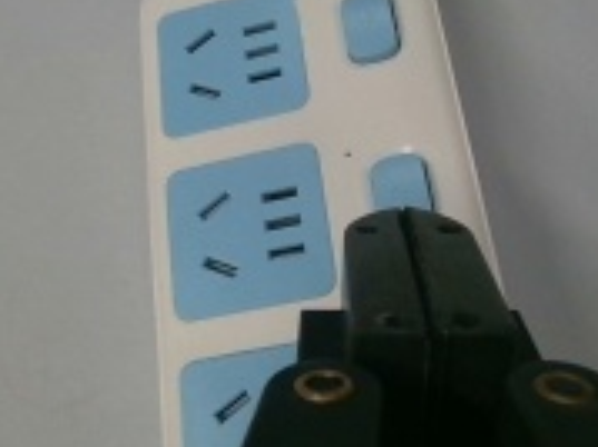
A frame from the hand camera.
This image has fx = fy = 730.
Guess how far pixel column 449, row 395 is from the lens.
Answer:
The camera sees pixel column 449, row 395 at a depth of 7.5 centimetres.
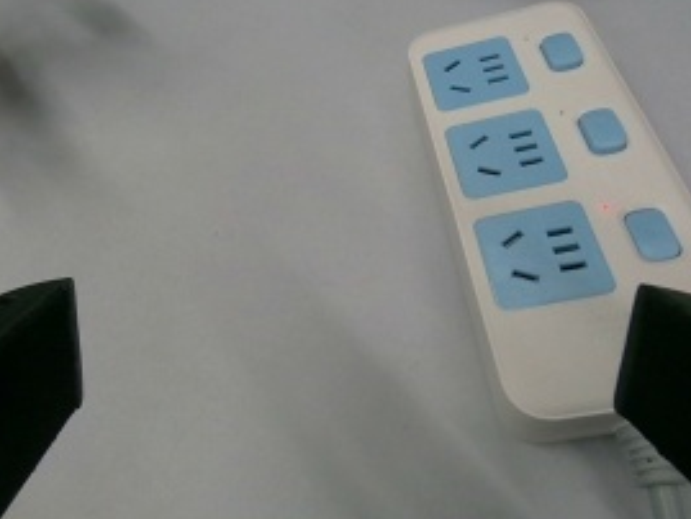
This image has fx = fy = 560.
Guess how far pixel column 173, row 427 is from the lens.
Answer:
The camera sees pixel column 173, row 427 at a depth of 20.1 centimetres.
